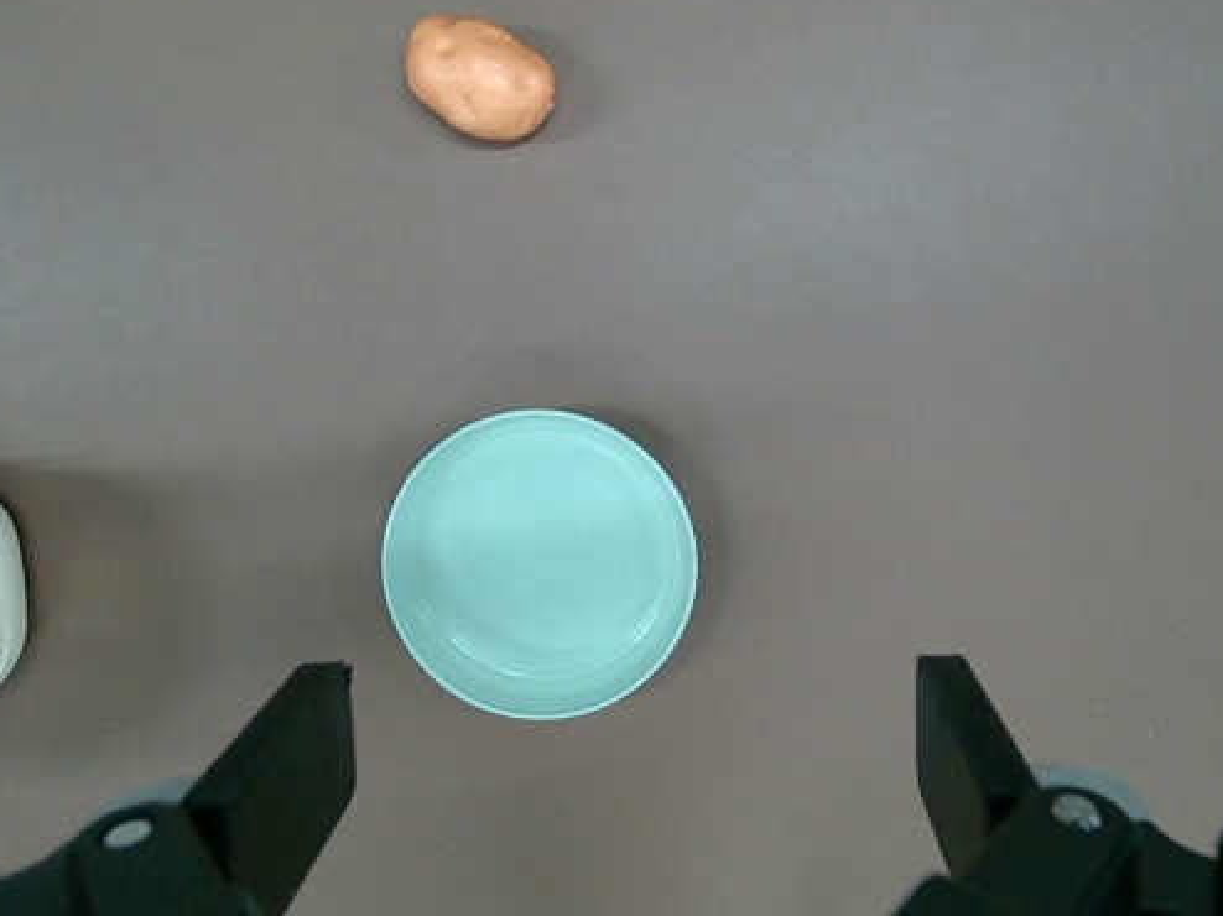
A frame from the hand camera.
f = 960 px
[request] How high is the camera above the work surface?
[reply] It's 61.9 centimetres up.
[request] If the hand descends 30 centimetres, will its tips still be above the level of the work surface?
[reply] Yep
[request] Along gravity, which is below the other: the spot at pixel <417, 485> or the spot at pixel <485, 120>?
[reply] It's the spot at pixel <417, 485>.
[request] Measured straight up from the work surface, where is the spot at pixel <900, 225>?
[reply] It's 0.0 centimetres up.
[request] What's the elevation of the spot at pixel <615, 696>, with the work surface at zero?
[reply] Its height is 2.7 centimetres.
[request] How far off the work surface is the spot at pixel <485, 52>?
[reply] It's 5.1 centimetres up.
